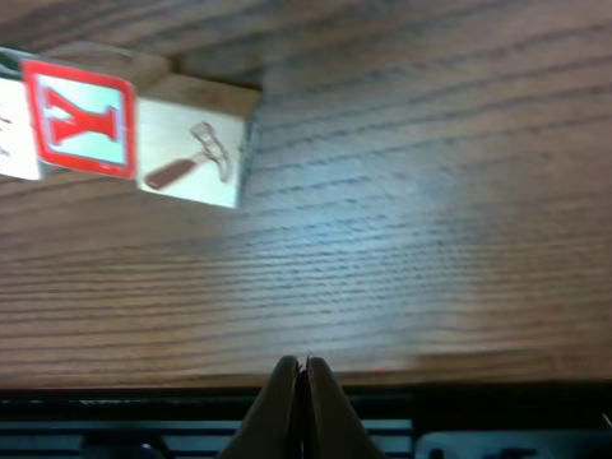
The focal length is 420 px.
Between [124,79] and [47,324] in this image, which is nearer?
[124,79]

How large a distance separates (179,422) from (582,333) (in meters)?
0.195

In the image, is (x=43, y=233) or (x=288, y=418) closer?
(x=288, y=418)

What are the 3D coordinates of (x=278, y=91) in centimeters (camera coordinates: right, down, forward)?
(-0.9, -4.5, 13.5)

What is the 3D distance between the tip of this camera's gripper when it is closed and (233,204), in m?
0.058

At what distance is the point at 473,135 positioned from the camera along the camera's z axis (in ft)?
0.456

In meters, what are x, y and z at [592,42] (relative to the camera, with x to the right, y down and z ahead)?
(0.084, -0.055, 0.122)

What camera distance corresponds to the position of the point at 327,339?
19.6cm

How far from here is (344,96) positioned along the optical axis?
0.135m

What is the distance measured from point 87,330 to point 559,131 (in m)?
0.220

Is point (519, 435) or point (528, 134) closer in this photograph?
point (528, 134)

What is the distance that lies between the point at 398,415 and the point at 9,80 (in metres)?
0.194

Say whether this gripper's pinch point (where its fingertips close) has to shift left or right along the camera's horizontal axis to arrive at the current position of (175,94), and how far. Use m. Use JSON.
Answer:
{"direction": "left", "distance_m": 0.036}

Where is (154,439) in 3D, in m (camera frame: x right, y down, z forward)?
(-0.080, 0.111, 0.216)

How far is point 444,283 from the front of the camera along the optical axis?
6.82 inches

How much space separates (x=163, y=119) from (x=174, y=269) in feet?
0.276

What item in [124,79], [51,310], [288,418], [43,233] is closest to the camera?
[288,418]

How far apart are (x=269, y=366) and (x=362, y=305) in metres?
0.062

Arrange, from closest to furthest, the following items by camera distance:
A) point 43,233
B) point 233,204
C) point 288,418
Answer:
1. point 288,418
2. point 233,204
3. point 43,233

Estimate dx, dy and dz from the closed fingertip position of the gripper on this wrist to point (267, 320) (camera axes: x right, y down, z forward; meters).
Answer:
(-0.016, 0.008, 0.097)

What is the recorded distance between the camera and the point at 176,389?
224mm

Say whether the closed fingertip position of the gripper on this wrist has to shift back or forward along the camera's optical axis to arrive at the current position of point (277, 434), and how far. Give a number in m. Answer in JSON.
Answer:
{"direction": "back", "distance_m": 0.034}

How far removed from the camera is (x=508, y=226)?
0.514 feet

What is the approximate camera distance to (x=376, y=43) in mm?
126

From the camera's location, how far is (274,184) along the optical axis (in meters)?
0.154

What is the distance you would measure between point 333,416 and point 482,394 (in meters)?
0.150

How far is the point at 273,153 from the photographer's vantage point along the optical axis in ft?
0.483
